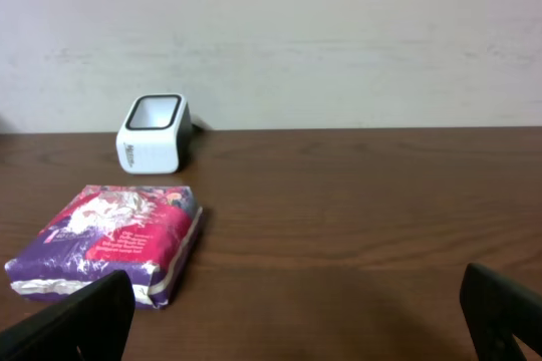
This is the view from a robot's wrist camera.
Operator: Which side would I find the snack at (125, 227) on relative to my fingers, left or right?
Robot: left
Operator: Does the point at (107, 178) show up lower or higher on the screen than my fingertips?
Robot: higher
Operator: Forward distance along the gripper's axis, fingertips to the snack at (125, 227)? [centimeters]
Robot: 16.5 cm
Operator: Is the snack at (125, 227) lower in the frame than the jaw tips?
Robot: no
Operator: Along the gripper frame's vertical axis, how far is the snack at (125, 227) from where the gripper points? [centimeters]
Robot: 8.3 cm down
